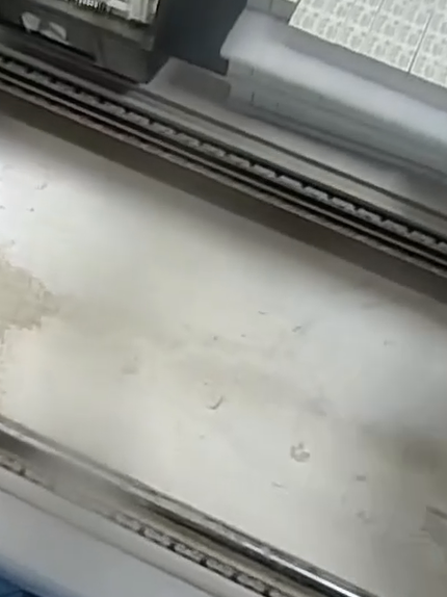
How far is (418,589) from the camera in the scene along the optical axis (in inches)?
17.99

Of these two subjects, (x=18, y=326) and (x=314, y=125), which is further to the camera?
(x=18, y=326)

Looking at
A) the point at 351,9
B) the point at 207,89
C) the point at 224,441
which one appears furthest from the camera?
the point at 224,441

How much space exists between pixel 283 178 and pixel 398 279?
0.485ft

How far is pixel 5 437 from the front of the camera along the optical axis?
424 millimetres

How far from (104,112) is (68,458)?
0.240 m

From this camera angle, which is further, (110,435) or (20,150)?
(20,150)

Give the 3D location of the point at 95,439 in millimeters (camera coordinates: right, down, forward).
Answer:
(-94, 102, 454)

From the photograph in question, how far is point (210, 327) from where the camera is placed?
49.2 cm

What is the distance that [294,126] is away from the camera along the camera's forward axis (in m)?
0.421

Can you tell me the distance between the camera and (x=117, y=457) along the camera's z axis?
0.453m

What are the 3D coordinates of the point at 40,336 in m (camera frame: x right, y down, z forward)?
(-0.143, 0.029, 0.480)

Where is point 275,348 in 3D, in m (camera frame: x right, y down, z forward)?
(0.040, 0.039, 0.493)

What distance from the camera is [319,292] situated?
0.501 m

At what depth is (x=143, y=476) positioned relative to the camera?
17.85 inches

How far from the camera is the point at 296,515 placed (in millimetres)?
467

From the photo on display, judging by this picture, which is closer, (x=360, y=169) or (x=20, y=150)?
(x=360, y=169)

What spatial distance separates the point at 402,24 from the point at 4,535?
373 mm

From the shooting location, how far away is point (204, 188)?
1.696ft

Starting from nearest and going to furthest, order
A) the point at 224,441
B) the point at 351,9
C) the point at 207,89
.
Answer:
the point at 351,9 → the point at 207,89 → the point at 224,441

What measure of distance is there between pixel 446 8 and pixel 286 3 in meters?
0.099

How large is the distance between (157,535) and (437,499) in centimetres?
22.8

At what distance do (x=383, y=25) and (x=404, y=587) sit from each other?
1.236 feet
